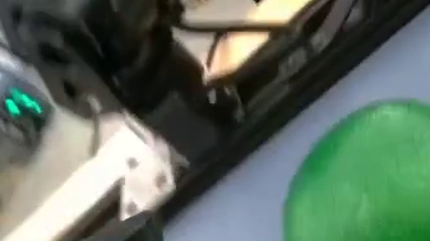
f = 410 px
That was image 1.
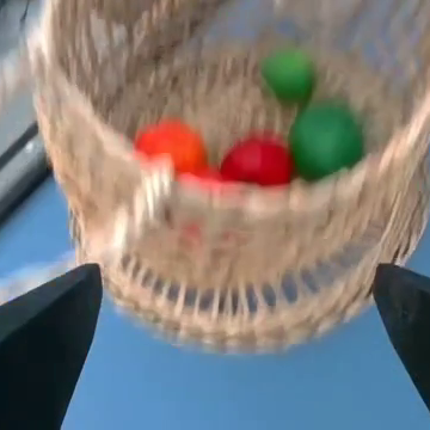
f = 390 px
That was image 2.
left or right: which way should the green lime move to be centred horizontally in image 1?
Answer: left
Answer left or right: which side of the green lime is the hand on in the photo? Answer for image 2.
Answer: left
